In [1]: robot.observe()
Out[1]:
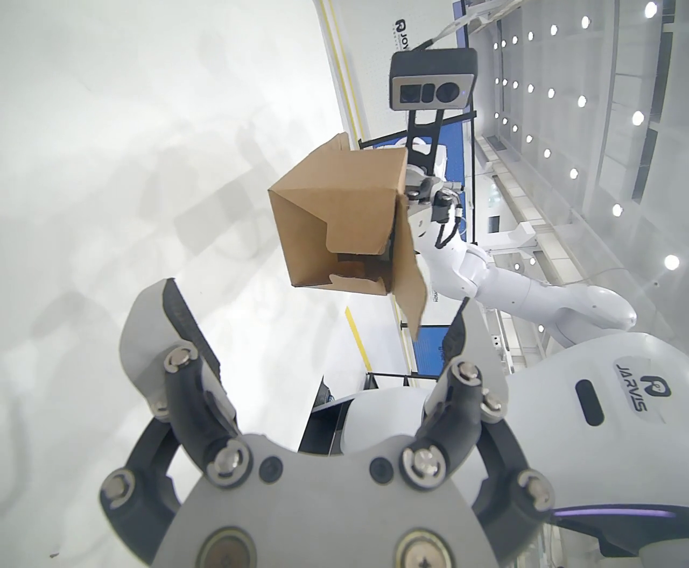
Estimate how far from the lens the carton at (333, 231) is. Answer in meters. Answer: 0.16
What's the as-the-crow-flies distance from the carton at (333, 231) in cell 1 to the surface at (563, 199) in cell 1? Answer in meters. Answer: 6.44
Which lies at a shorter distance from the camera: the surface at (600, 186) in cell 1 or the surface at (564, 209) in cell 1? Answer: surface at (600, 186) in cell 1
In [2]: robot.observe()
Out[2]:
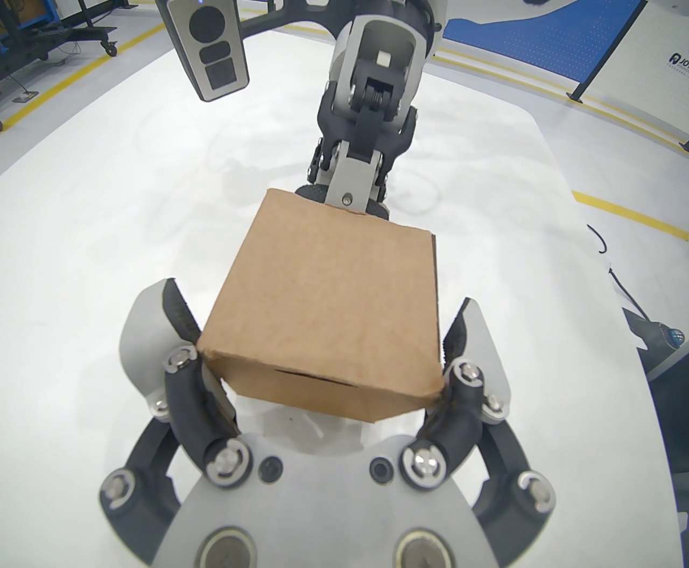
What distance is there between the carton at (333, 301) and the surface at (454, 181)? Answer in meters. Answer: 0.28
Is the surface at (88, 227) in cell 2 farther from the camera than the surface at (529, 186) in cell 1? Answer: No
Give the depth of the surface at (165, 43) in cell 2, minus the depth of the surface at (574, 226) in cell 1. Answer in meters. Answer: -2.61
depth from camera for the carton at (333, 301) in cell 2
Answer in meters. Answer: 0.09
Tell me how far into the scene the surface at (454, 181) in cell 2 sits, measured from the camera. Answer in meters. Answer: 0.29
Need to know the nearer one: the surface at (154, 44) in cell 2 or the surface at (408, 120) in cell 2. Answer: surface at (408, 120) in cell 2
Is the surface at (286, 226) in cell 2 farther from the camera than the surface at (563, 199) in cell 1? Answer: No
